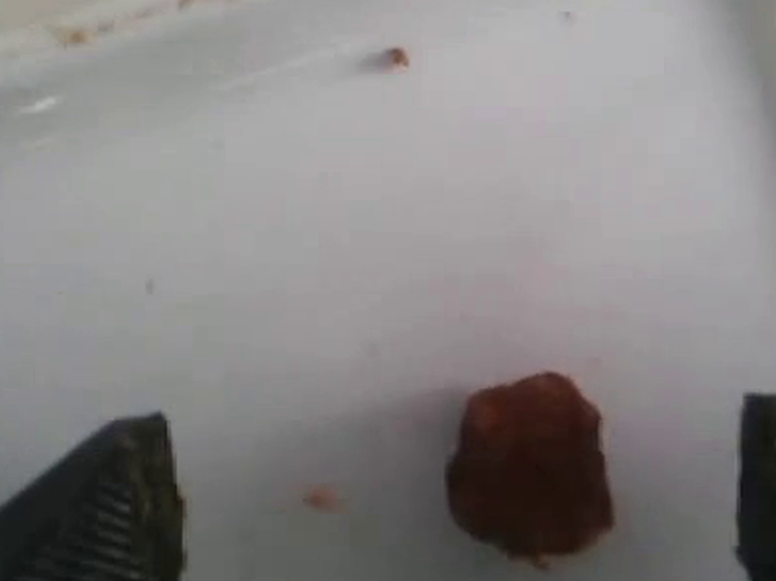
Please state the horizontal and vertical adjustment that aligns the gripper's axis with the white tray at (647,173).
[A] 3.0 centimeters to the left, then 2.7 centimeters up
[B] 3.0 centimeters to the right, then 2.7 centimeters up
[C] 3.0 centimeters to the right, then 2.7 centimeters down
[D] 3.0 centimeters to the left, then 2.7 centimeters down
[B] 3.0 centimeters to the right, then 2.7 centimeters up
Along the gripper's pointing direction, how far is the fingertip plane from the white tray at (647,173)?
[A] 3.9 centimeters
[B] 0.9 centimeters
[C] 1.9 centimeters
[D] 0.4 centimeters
[A] 3.9 centimeters
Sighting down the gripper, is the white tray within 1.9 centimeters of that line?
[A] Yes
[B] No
[B] No
